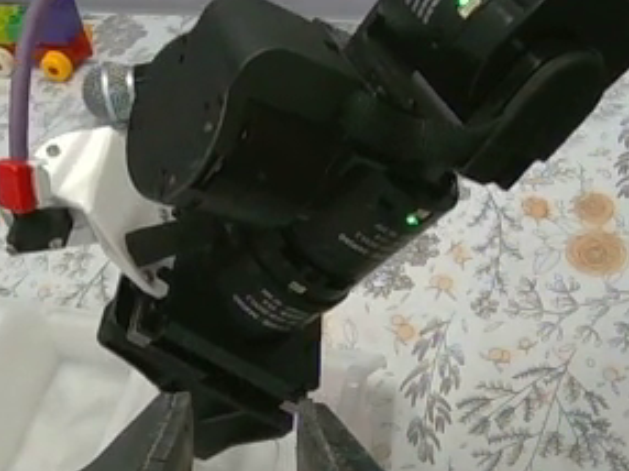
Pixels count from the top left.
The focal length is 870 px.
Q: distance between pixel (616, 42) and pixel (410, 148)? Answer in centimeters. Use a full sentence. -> In the real scene, pixel (616, 42) and pixel (410, 148) are separated by 7.4 centimeters, point to point.
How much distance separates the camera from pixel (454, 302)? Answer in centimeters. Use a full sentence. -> In this image, the depth of pixel (454, 302) is roughly 58.9 centimeters.
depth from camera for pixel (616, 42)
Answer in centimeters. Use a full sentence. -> From where the picture was taken, pixel (616, 42) is about 29.2 centimeters away.
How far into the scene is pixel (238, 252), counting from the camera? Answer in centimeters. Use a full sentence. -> From the viewpoint of this photo, pixel (238, 252) is 33.9 centimeters away.
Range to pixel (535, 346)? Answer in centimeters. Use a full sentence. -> The range from the camera to pixel (535, 346) is 55.8 centimeters.
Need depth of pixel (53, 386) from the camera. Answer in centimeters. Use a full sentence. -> In camera coordinates, pixel (53, 386) has a depth of 58.1 centimeters.
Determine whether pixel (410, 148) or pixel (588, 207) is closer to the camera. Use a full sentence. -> Between pixel (410, 148) and pixel (588, 207), the one closer to the camera is pixel (410, 148).
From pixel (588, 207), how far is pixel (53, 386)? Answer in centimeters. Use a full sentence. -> As the crow flies, pixel (588, 207) to pixel (53, 386) is 39.6 centimeters.
